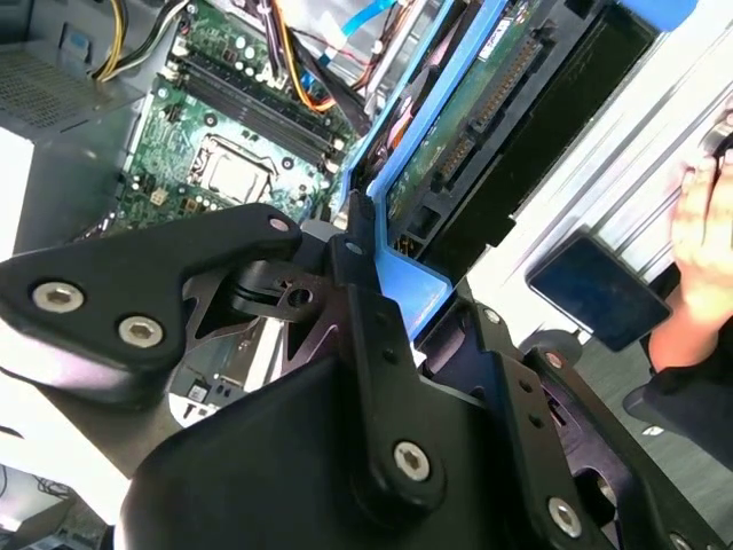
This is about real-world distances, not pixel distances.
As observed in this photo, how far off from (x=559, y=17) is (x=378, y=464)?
10.5 centimetres

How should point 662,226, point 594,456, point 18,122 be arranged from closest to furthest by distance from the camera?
1. point 594,456
2. point 18,122
3. point 662,226

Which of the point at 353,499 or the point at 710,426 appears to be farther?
the point at 710,426

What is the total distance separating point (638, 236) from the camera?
459 mm

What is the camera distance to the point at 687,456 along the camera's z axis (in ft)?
6.611

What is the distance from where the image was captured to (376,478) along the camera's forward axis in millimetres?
62

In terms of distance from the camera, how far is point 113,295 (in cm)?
7.1

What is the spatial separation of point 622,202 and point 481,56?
15.09 inches

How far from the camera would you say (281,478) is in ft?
0.203

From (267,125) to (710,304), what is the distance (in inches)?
19.26

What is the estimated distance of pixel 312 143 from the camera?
39.1 cm

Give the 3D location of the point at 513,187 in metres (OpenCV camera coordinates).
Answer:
(0.040, -0.023, 0.123)

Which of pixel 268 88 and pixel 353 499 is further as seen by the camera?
pixel 268 88

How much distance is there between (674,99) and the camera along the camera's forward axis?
1.285ft

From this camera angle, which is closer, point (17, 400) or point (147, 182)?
point (17, 400)

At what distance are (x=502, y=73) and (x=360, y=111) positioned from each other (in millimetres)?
224

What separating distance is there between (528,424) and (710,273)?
1.529 ft

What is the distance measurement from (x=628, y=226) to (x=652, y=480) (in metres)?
0.426

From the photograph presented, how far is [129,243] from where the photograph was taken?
0.082 m

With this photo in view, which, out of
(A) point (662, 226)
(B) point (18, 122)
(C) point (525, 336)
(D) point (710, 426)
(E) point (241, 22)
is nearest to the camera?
(B) point (18, 122)

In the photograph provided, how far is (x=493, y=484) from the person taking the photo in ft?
0.257

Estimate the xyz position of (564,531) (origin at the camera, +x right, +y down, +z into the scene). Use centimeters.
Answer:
(3.0, 3.9, 6.7)

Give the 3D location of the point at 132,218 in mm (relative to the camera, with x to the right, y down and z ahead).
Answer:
(-229, -52, 444)
